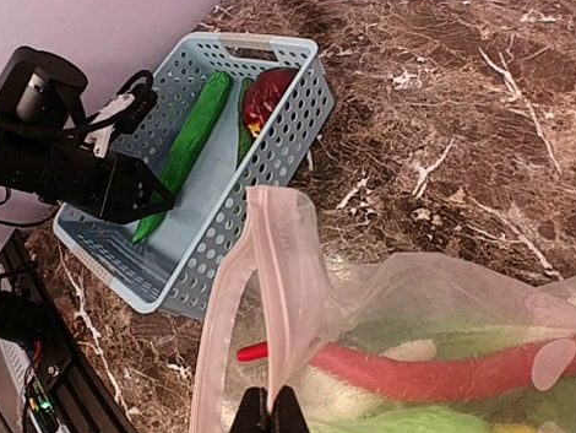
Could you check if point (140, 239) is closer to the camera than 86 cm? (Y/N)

Y

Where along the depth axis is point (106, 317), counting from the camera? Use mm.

446 mm

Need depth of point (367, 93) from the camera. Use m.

0.435 m

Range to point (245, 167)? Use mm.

349 mm

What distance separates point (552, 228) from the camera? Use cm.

29.9 cm

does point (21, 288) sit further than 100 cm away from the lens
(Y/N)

N

